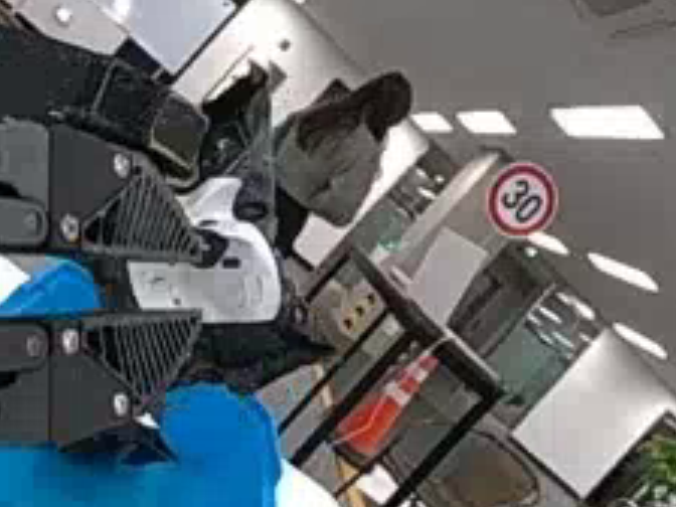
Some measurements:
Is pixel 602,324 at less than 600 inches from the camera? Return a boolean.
True

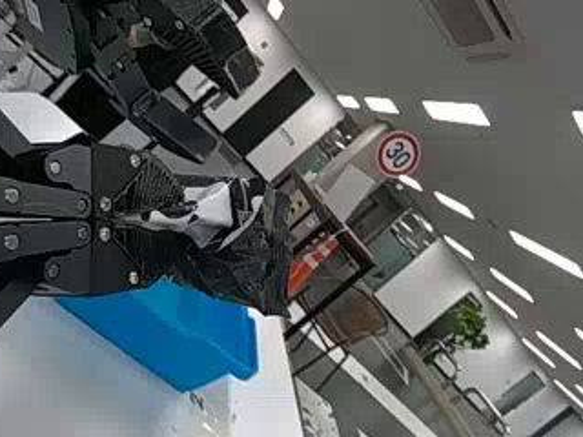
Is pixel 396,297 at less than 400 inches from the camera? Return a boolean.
True

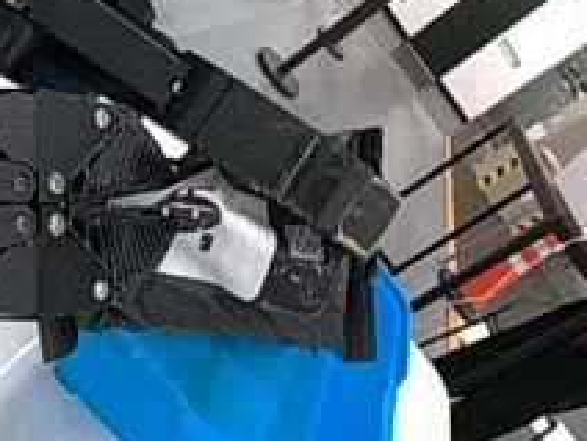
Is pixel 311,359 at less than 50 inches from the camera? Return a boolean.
True

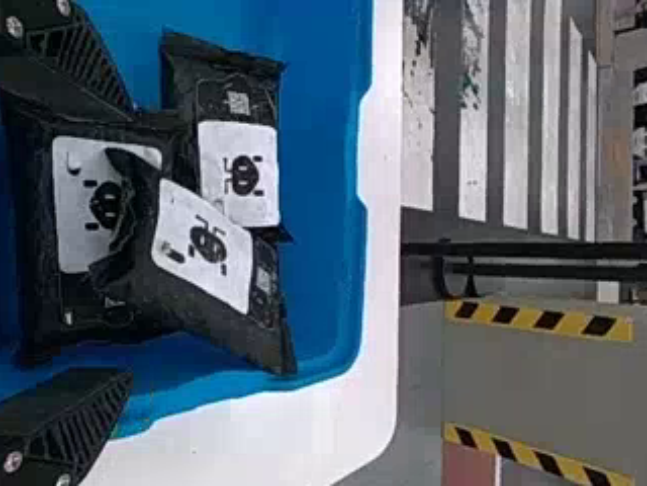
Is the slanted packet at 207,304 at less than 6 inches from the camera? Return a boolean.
False

